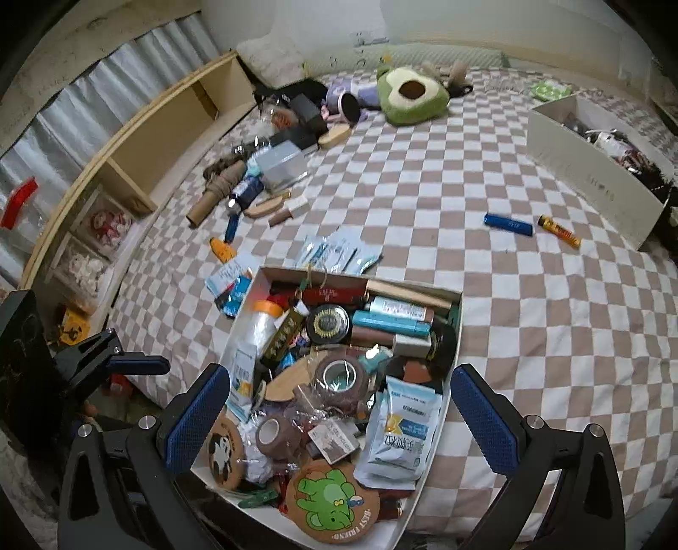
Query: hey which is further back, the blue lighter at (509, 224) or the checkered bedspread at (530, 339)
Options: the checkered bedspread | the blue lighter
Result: the blue lighter
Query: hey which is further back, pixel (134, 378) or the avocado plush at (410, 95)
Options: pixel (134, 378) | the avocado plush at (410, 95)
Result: the avocado plush at (410, 95)
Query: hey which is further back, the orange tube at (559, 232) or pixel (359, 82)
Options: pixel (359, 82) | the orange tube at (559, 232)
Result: pixel (359, 82)
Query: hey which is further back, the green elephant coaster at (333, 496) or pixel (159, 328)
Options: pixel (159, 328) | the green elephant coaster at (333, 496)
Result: pixel (159, 328)
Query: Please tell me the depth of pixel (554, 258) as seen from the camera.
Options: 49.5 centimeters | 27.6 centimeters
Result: 27.6 centimeters
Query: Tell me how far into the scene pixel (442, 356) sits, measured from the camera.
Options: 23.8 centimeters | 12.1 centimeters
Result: 23.8 centimeters
